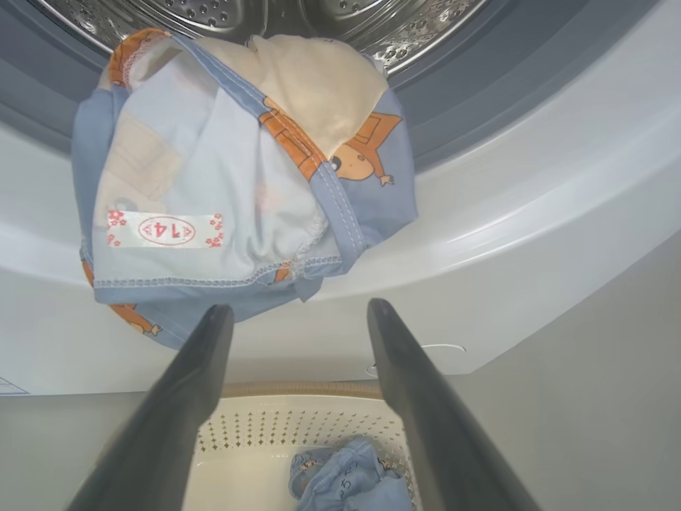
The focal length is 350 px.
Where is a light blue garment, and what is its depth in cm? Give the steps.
Location: (340, 480)
Edges: (290, 474), (398, 474)
Span in the image = 398 - 290 = 108 px
Actual span: about 10.9 cm
Depth = focal length * actual span / span in the image = 350 * 10.9 / 108 = 35.3 cm
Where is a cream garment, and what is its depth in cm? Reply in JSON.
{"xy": [325, 86], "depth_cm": 17.6}
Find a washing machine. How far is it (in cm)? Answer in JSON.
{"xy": [583, 101], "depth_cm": 16.7}
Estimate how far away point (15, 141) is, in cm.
14.9
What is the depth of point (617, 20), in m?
0.133
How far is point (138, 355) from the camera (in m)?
0.294
